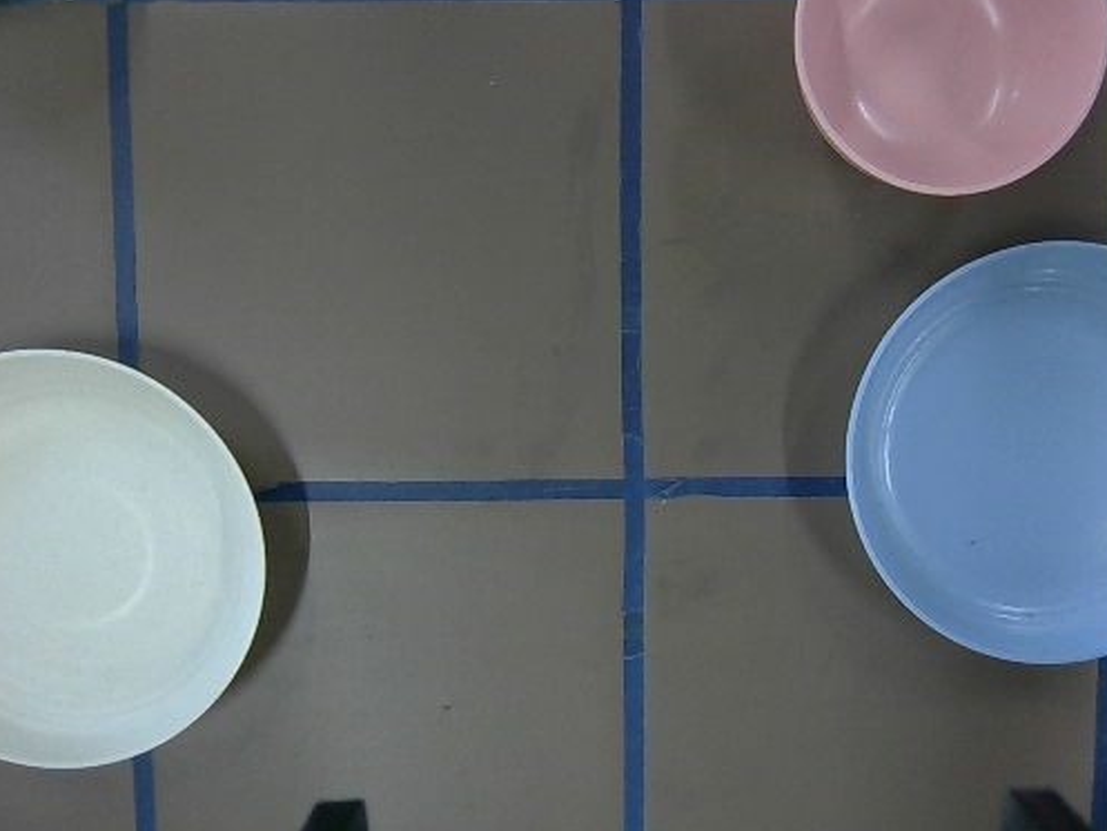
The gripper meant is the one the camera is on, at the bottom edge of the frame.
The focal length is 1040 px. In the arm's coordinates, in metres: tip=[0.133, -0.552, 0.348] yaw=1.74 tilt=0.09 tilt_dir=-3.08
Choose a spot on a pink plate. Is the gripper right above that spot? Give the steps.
Pink plate: pixel (949, 27)
Where the gripper would land: (622, 549)
Gap right in the picture ≈ 0.159 m
Gap up in the picture ≈ 0.247 m
Picture right, in the arm's axes = (cos(yaw), sin(yaw)) = (cos(1.74), sin(1.74)) = (-0.168, 0.986)
Picture up, in the arm's axes = (-sin(yaw), cos(yaw)) = (-0.986, -0.168)
Move = gap right × picture right + gap up × picture up = 0.159 × (-0.168, 0.986) + 0.247 × (-0.986, -0.168) = (-0.270, 0.115) m
Target = tip + move = (0.133, -0.552) + (-0.270, 0.115) = (-0.137, -0.437) m
Distance to move = √((-0.270)² + 0.115²) = 0.293 m
Lined up (within 0.02 m)? 0.293 ≥ 0.02, so no
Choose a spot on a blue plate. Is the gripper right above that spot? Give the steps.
Blue plate: pixel (1059, 417)
Where the gripper would land: (622, 549)
Gap right in the picture ≈ 0.215 m
Gap up in the picture ≈ 0.062 m
Picture right, in the arm's axes = (cos(yaw), sin(yaw)) = (cos(1.74), sin(1.74)) = (-0.168, 0.986)
Picture up, in the arm's axes = (-sin(yaw), cos(yaw)) = (-0.986, -0.168)
Move = gap right × picture right + gap up × picture up = 0.215 × (-0.168, 0.986) + 0.062 × (-0.986, -0.168) = (-0.097, 0.202) m
Target = tip + move = (0.133, -0.552) + (-0.097, 0.202) = (0.036, -0.350) m
Distance to move = √((-0.097)² + 0.202²) = 0.224 m
Lined up (within 0.02 m)? 0.224 ≥ 0.02, so no
